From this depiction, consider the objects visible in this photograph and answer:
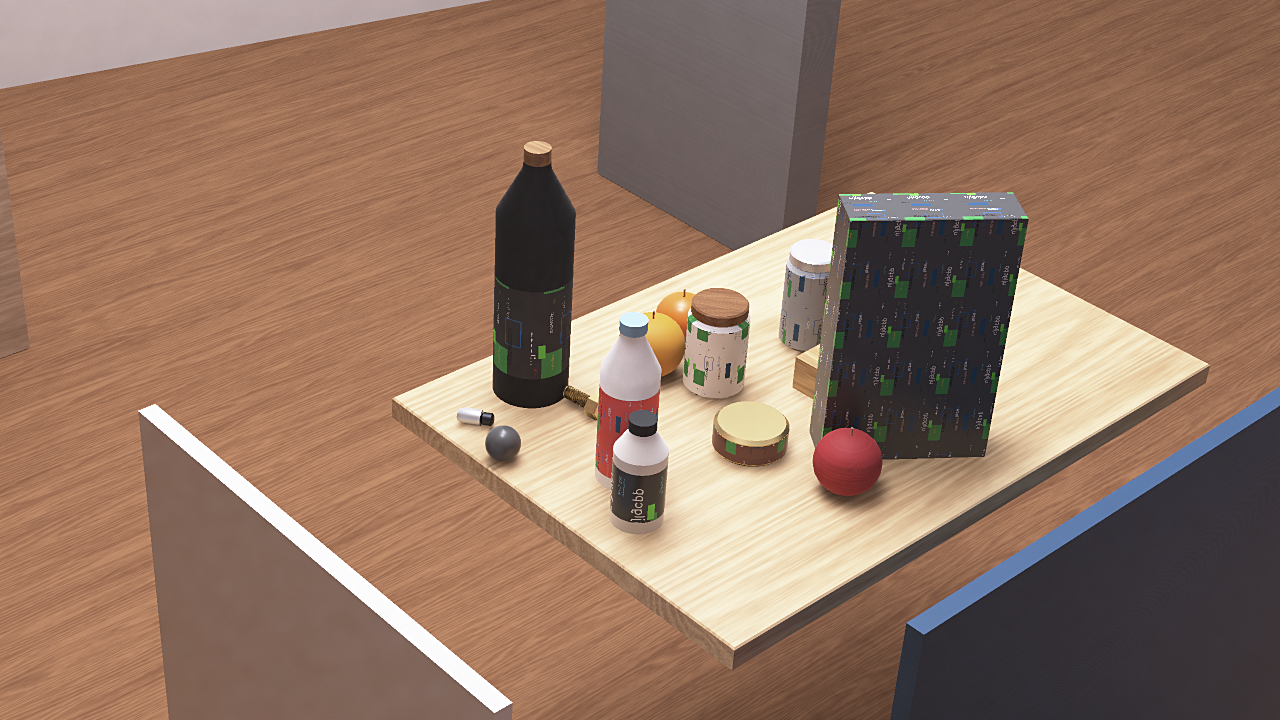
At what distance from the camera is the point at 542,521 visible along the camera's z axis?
6.993ft

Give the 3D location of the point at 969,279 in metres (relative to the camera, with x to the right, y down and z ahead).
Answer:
(0.349, -0.085, 2.111)

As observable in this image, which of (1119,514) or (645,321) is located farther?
(645,321)

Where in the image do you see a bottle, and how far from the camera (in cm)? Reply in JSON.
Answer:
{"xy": [639, 476], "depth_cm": 205.2}

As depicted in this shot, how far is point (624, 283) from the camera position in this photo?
3.823m

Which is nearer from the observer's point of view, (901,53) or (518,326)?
(518,326)

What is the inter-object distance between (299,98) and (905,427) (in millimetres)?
2527

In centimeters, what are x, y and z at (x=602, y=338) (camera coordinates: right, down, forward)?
(-4.5, -2.6, 241.0)

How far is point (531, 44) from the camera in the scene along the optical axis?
472.3cm

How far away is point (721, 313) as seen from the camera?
225.5 centimetres

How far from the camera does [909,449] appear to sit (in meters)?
2.227

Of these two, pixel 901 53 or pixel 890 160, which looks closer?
pixel 890 160

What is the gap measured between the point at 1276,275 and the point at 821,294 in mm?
1948

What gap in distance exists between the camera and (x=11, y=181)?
4.024m

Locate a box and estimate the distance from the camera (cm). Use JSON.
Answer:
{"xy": [918, 319], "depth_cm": 213.1}

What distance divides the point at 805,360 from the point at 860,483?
227 millimetres

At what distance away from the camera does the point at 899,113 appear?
452.0cm

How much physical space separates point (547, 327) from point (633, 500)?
0.842 ft

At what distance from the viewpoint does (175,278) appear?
374.6cm
